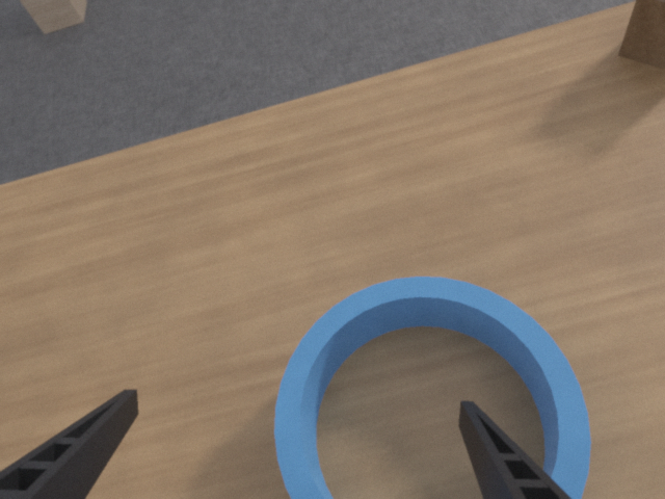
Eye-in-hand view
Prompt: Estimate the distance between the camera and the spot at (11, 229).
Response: 26 centimeters

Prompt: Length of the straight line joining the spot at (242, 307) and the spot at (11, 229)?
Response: 14 centimeters

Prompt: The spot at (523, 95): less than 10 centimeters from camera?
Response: Nope

